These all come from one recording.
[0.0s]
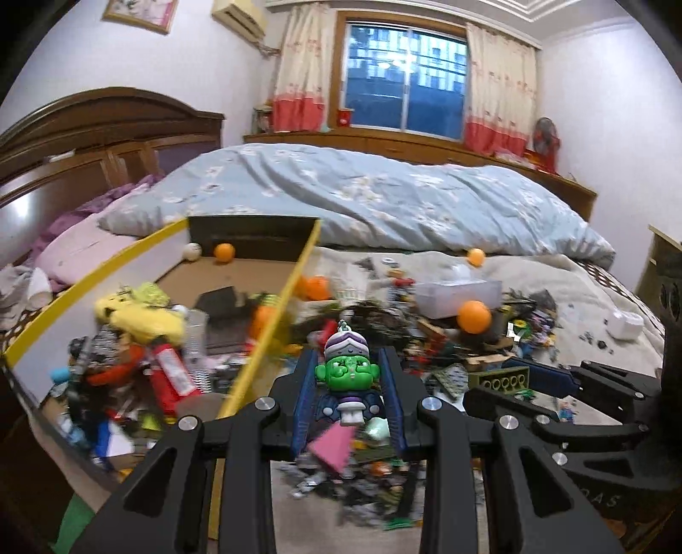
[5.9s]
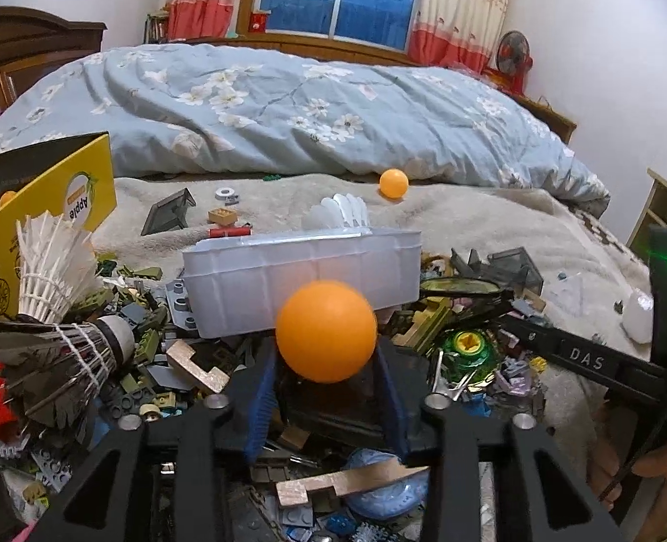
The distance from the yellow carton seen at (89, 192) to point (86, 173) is two centimetres.
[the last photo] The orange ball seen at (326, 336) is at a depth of nine centimetres.
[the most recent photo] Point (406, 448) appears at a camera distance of six centimetres.
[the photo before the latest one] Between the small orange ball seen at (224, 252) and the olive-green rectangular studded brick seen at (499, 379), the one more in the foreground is the olive-green rectangular studded brick.
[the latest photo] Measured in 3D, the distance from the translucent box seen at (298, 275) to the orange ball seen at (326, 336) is four centimetres.
